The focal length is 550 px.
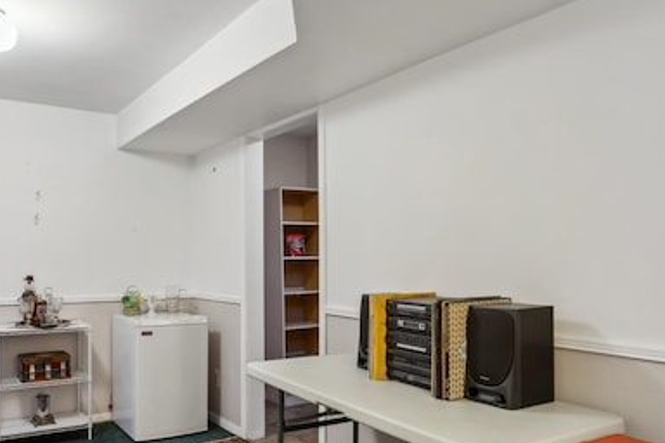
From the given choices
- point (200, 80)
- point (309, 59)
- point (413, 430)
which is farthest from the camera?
point (200, 80)

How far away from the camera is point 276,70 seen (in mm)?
2571

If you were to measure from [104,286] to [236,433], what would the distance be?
4.94 ft

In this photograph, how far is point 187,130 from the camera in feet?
12.1

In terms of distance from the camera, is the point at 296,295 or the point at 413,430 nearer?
the point at 413,430

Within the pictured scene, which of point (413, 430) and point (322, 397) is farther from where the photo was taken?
point (322, 397)

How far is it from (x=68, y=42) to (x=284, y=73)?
1.20 m

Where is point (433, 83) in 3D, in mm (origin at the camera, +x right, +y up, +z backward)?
(418, 582, -2515)

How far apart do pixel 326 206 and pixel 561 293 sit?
137cm

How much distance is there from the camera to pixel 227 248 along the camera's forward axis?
3998mm

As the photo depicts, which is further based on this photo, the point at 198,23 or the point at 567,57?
the point at 198,23

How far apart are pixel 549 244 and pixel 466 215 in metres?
0.38

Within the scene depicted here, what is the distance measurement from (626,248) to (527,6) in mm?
884

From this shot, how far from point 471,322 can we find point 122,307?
307 centimetres

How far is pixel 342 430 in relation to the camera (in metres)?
2.89

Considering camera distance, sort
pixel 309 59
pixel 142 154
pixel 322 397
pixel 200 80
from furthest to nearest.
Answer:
pixel 142 154
pixel 200 80
pixel 309 59
pixel 322 397

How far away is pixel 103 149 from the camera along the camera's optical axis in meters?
4.13

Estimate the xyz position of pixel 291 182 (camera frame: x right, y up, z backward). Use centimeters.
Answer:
(-39, 34, -502)

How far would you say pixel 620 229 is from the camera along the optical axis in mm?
1880

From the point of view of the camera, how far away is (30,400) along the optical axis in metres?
3.62

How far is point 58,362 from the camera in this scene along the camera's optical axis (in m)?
3.55

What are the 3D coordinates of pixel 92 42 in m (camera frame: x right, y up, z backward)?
(-1.26, 0.94, -2.84)

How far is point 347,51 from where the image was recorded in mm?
2398
